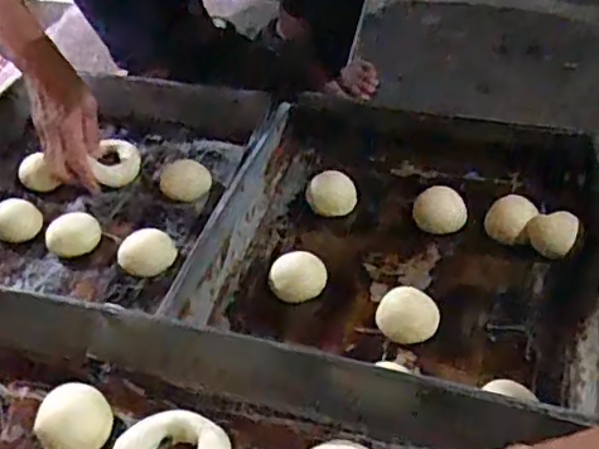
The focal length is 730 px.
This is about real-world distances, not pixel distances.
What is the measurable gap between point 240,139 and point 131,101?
0.499 ft

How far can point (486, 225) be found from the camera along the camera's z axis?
0.796 meters

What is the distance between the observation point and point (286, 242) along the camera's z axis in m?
0.819

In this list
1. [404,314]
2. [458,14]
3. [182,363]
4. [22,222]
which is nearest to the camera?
[182,363]

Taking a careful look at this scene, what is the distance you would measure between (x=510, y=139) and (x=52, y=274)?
21.06 inches

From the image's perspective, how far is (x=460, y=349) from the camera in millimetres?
668

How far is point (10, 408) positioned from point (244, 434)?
0.661 ft

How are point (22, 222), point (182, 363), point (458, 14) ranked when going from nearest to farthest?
point (182, 363) < point (22, 222) < point (458, 14)

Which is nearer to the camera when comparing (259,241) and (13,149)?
(259,241)

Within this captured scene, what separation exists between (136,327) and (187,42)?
0.751 meters

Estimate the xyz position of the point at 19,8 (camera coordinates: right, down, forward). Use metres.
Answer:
(-0.337, -0.261, 0.886)

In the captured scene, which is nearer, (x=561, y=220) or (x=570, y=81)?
(x=561, y=220)

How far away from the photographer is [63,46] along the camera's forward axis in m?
1.343

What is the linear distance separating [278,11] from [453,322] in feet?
2.232

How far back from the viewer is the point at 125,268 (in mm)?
792

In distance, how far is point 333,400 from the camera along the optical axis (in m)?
0.550

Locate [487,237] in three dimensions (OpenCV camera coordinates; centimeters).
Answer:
(20.1, 1.4, 77.3)

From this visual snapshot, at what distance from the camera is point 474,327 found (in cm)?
68.8

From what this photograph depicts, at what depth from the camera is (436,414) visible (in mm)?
513

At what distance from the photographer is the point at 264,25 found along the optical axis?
1.223 meters

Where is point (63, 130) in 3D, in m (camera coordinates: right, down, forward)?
(-0.282, -0.113, 0.879)

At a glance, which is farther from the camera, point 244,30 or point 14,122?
point 244,30
